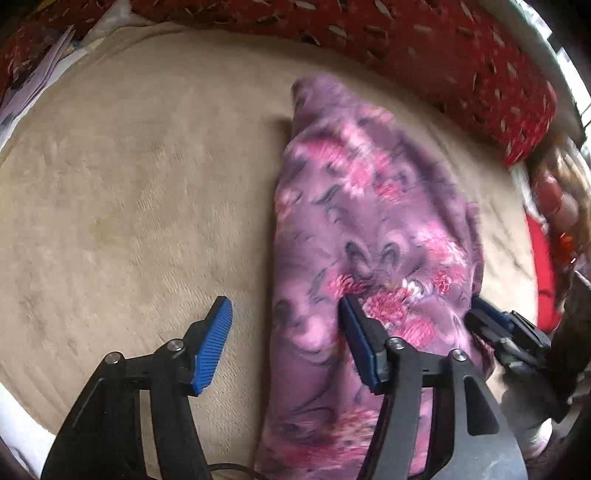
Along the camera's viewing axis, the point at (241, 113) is 0.175m out.
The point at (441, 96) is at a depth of 0.313m.
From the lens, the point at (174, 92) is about 0.169m away.
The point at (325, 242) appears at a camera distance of 0.111m.
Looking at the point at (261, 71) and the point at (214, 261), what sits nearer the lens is the point at (214, 261).
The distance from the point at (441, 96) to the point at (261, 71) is 0.385m.
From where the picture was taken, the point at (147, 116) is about 0.152m away.
